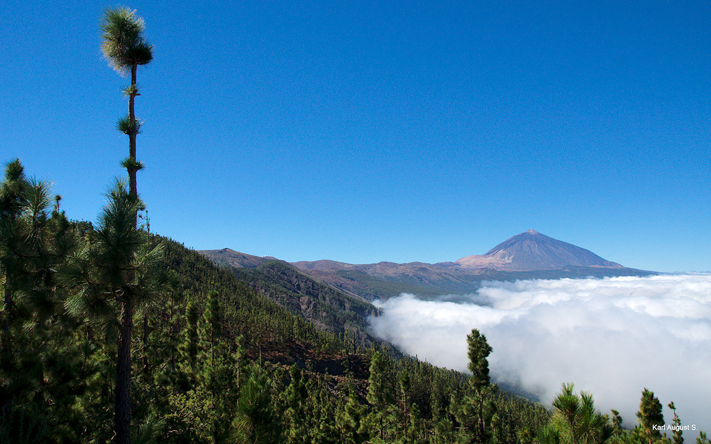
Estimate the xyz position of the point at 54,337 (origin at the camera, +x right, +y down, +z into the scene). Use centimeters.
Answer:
(-888, 342, 908)

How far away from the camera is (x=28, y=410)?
705cm

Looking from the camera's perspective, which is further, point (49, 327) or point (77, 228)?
point (77, 228)

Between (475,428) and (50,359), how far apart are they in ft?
117

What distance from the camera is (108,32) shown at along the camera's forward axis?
8.70 meters

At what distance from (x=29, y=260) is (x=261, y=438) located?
9.02 meters

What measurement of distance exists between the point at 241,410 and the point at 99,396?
5.09m

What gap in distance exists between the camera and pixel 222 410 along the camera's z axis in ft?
50.9

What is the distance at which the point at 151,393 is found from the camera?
42.5ft

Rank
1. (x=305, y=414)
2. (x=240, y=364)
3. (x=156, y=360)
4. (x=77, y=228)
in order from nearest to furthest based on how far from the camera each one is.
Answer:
(x=77, y=228) → (x=156, y=360) → (x=240, y=364) → (x=305, y=414)

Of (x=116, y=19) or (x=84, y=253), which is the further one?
(x=116, y=19)

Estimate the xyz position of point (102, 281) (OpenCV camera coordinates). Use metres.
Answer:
(-5.29, 1.25, 6.45)

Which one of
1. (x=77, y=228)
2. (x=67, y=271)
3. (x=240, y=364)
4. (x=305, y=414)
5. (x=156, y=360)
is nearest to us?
(x=67, y=271)

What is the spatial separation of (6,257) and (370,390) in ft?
130

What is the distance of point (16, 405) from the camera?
6969 mm

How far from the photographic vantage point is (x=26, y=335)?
28.3 feet

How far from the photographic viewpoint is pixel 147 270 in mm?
6895

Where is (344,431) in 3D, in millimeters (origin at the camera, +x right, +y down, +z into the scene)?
(-1088, 21694, 31828)

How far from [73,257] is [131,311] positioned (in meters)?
1.62

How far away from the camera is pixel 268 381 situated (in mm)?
11461

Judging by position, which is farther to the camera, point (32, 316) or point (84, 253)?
point (32, 316)

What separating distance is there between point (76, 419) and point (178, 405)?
6.50 m

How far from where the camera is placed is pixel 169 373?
748 inches
